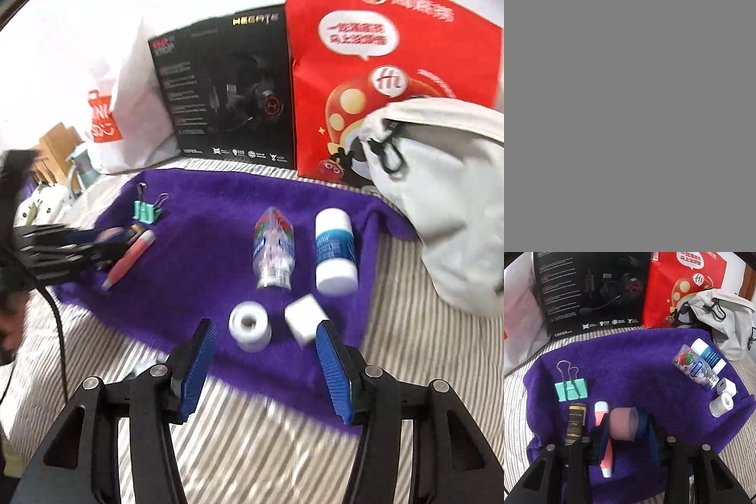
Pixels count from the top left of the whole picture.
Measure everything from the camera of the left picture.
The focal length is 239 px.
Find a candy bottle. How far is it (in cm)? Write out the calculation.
Position in the image: (273, 248)
Edges: (253, 248), (295, 248)
Span in the image = 295 - 253 = 42 px
True span: about 3.7 cm
Distance = focal length * true span / span in the image = 239 * 3.7 / 42 = 21.1 cm
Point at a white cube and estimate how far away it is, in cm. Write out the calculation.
Position in the image: (306, 314)
Edges: (290, 330), (321, 308)
Span in the image = sqrt((321 - 290)^2 + (330 - 308)^2) = 38 px
True span: about 2.9 cm
Distance = focal length * true span / span in the image = 239 * 2.9 / 38 = 18.2 cm
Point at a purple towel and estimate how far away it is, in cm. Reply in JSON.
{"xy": [203, 233], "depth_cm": 26.6}
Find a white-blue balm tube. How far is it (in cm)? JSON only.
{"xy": [335, 252], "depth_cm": 19.2}
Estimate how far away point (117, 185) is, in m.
0.379
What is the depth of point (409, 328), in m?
0.184
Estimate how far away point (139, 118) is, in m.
0.291
